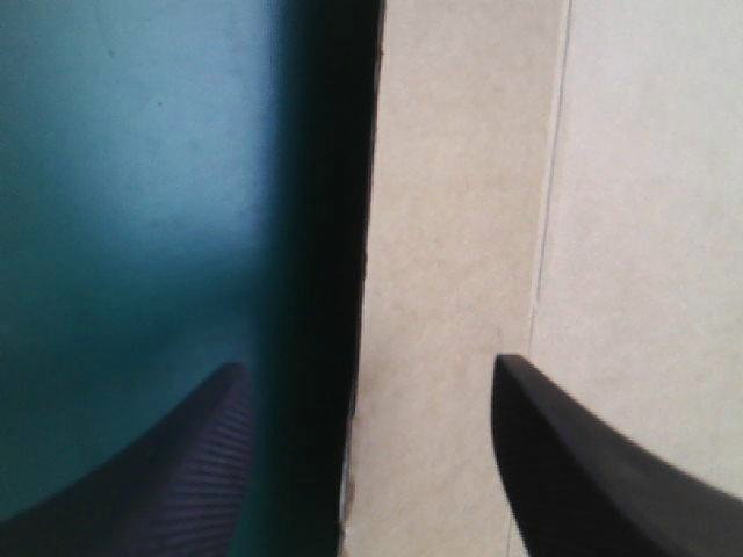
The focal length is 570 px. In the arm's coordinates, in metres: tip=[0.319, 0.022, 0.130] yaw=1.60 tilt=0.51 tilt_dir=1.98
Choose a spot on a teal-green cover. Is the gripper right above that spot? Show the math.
Teal-green cover: at (116, 174)
Going straight down, the gripper lands at: (280, 326)
Error right in the picture: about -0.040 m
Error up in the picture: about 0.046 m
Picture right, in the arm's axes = (cos(yaw), sin(yaw)) = (cos(1.60), sin(1.60)) = (-0.029, 1.000)
Picture up, in the arm's axes = (-sin(yaw), cos(yaw)) = (-1.000, -0.029)
Move = error right * picture right + error up * picture up = -0.040 * (-0.029, 1.000) + 0.046 * (-1.000, -0.029) = (-0.045, -0.041) m
New position = tip + move = (0.319, 0.022) + (-0.045, -0.041) = (0.274, -0.019) m
Length of the move = sqrt((-0.045)^2 + (-0.041)^2) = 0.061 m
Lined up (within 0.02 m)? 0.061 >= 0.02, so no
